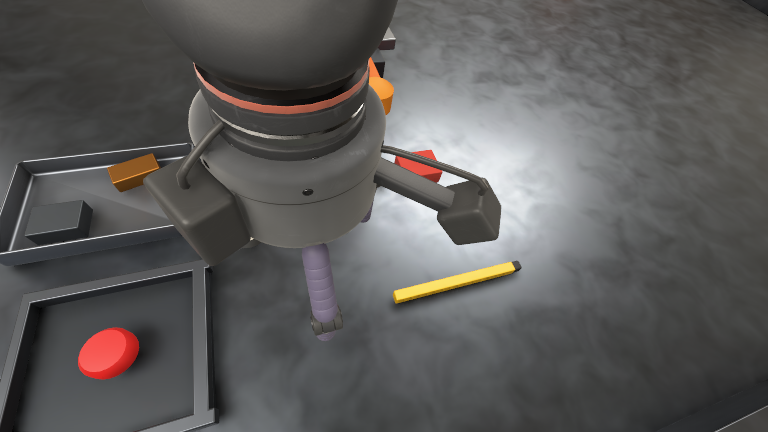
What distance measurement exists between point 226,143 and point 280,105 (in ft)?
0.10

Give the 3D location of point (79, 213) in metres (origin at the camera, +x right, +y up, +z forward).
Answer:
(-0.387, 0.003, 0.430)

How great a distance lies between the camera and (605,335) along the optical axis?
45.6cm

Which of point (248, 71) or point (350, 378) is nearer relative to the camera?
point (248, 71)

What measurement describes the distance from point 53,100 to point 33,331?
0.41 m

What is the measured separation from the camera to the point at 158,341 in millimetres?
378

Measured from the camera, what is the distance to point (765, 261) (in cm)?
56.3

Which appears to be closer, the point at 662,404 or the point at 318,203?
the point at 318,203

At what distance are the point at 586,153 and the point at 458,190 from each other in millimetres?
619

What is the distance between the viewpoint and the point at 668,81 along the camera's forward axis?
0.85 m

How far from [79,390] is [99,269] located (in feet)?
0.47

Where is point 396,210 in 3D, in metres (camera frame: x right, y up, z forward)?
(0.020, 0.009, 0.528)

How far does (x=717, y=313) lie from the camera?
49.6 centimetres

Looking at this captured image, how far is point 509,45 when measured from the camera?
2.810 ft

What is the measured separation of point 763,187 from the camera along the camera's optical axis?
669 mm

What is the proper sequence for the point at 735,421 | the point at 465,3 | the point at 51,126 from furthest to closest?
the point at 465,3 → the point at 51,126 → the point at 735,421

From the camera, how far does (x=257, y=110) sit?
0.11 metres

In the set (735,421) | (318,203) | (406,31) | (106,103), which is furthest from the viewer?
(406,31)

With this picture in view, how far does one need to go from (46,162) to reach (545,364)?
0.72 metres

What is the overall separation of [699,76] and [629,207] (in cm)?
60.9

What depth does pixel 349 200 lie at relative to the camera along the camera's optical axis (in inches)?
5.89

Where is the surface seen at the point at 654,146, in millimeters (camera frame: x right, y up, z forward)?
(559, 144, 699)

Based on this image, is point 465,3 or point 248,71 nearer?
point 248,71
